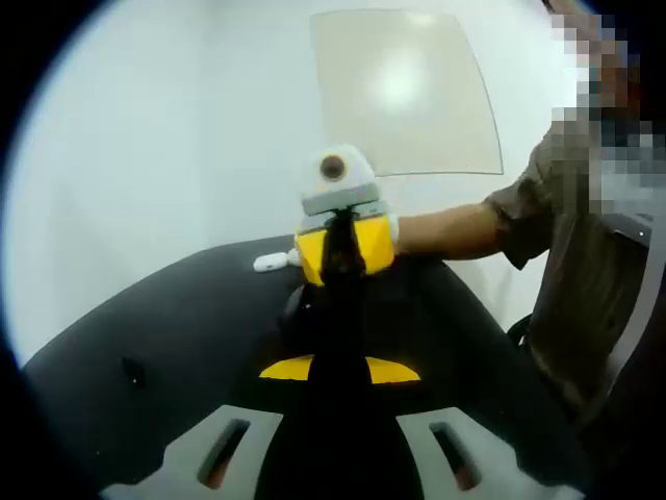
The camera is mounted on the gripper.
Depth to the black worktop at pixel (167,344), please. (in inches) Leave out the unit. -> 6.0
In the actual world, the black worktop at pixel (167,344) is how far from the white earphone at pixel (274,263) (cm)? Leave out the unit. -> 21.5
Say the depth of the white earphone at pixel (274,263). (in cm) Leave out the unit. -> 34.4
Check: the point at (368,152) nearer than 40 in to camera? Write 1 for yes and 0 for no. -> 1
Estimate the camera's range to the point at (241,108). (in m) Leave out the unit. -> 0.576
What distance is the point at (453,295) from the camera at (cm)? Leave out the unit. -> 19.3
